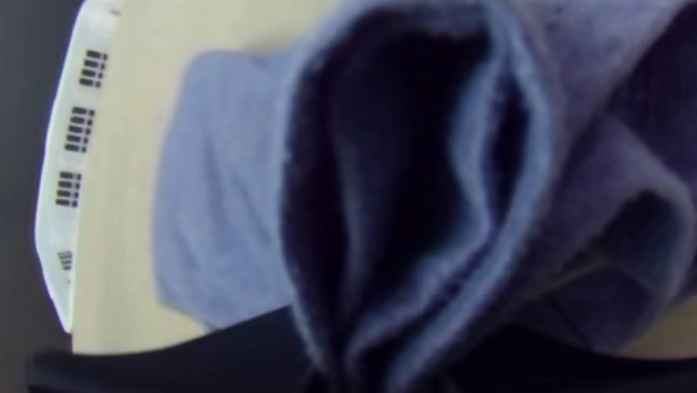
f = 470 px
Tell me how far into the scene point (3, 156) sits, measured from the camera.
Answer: 1.129 m
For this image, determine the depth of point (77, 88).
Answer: 0.872 m
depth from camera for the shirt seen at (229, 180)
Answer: 0.202 m
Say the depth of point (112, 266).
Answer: 0.467 m
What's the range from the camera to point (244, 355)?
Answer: 0.058 m
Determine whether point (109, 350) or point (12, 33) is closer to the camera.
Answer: point (109, 350)
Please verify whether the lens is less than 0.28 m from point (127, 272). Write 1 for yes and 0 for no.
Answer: 0
